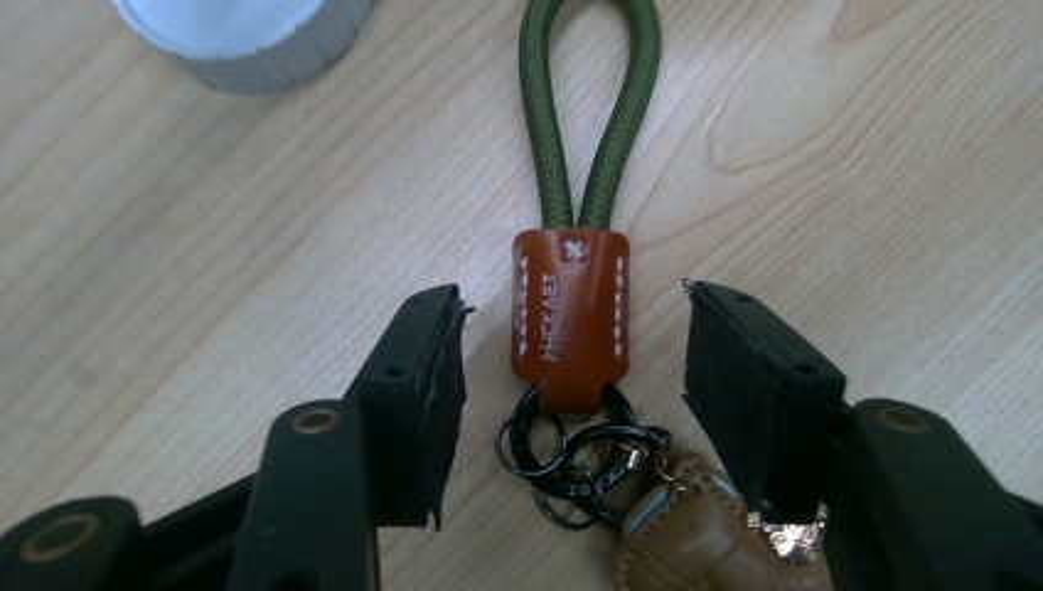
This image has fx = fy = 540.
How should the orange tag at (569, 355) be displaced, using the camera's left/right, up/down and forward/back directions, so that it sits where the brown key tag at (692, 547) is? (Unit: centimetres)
right 2.4 centimeters, down 3.8 centimeters, back 0.6 centimeters
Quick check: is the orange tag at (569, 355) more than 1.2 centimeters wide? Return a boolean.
true
